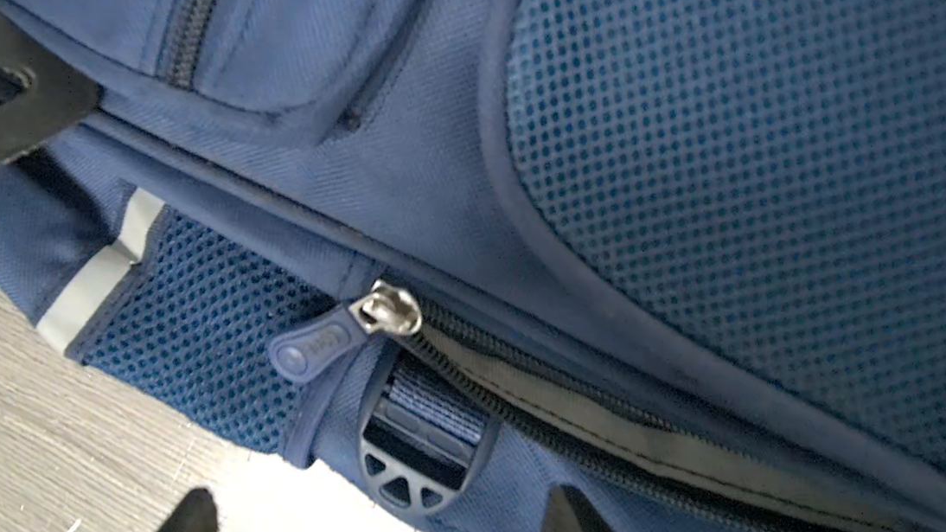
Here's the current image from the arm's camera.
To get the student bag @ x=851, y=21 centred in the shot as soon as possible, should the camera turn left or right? right
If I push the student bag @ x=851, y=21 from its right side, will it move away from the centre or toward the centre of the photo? toward the centre
